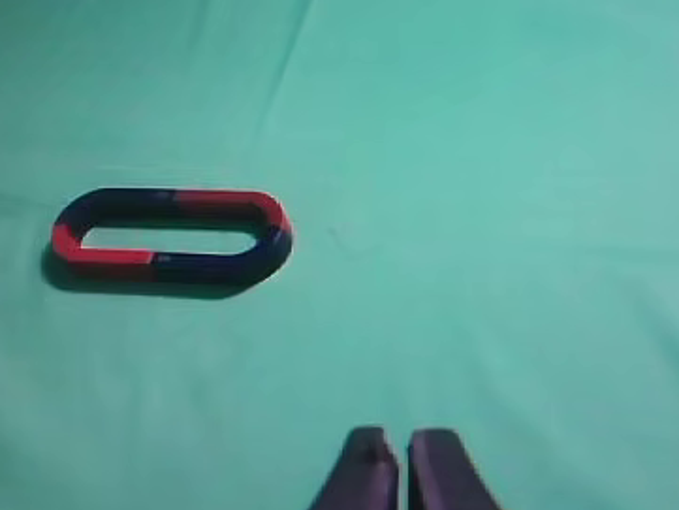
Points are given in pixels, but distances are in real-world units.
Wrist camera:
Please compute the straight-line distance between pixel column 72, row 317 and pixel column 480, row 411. ~254 mm
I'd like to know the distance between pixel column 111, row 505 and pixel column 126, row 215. ~195 mm
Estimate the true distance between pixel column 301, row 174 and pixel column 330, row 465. ~203 mm
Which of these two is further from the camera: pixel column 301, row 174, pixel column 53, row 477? pixel column 301, row 174
